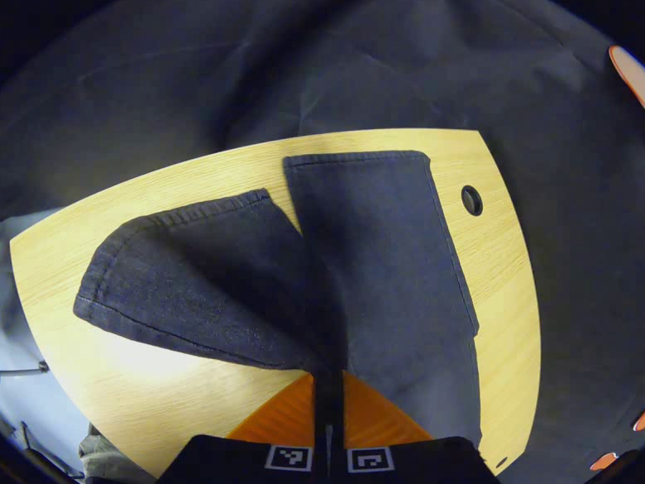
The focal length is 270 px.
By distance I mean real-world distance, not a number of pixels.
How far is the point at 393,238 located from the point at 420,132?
0.229 metres

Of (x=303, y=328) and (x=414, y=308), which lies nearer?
(x=303, y=328)

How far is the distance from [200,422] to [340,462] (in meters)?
0.232

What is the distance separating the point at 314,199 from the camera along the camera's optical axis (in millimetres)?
289

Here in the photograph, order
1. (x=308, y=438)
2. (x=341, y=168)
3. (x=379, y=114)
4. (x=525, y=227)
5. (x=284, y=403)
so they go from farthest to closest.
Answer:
(x=379, y=114) > (x=525, y=227) > (x=341, y=168) > (x=284, y=403) > (x=308, y=438)

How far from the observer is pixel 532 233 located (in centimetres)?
43.6

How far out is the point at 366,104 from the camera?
1.920 feet

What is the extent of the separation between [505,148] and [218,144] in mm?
795

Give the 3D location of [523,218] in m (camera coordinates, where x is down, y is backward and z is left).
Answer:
(-0.070, -0.452, -0.435)

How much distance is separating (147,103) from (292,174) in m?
0.480

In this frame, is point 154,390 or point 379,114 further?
point 379,114

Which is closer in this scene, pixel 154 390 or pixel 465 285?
pixel 154 390

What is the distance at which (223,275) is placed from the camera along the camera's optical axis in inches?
9.17

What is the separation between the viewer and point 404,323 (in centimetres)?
30.0

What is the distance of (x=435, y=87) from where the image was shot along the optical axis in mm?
468

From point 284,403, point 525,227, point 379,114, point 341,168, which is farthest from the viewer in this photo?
point 379,114

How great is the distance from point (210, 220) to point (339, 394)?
20.9cm

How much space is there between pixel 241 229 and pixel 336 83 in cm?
55.8

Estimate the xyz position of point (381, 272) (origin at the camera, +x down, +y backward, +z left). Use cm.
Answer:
(4.0, -30.4, -7.0)

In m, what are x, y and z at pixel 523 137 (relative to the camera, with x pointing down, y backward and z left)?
(-0.252, -0.378, -0.397)

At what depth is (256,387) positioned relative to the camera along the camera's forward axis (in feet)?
0.723

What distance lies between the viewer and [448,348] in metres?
0.316

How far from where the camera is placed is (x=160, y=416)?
176 millimetres
